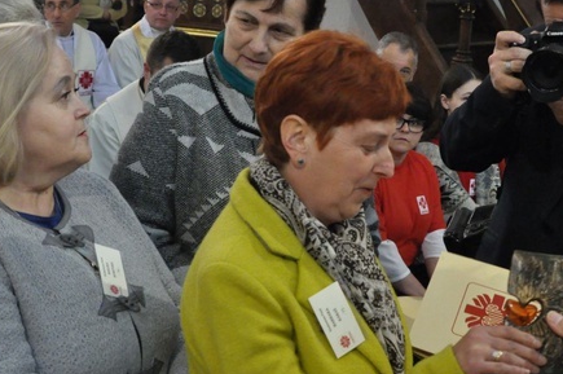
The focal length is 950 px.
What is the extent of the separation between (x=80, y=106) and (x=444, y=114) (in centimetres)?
282

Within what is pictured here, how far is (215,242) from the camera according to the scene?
162 cm

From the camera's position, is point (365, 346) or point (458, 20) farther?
point (458, 20)

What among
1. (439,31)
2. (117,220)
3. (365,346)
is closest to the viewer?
(365,346)

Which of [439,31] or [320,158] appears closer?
[320,158]

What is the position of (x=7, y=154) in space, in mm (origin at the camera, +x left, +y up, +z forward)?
(498, 58, 1778)

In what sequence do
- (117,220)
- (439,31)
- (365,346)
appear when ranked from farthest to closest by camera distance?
(439,31), (117,220), (365,346)

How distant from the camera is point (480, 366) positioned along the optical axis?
4.91 ft

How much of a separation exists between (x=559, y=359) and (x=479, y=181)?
297 cm

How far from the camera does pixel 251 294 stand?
5.03 feet

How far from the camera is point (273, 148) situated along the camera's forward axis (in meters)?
1.72

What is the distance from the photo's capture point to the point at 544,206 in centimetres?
243

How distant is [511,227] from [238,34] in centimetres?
87

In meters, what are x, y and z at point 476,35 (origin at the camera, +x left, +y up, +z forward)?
(-1.28, 0.99, 6.24)

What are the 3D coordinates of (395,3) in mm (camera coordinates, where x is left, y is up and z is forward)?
(-669, 1077, 5616)

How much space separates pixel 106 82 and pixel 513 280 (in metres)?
5.68

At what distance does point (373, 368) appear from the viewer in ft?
5.41

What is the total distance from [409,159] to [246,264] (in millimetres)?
2303

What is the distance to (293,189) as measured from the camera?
67.0 inches

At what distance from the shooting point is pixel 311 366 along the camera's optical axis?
1.57 m

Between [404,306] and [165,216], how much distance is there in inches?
23.9

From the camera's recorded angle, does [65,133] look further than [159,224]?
No

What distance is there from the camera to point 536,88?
2.27 metres
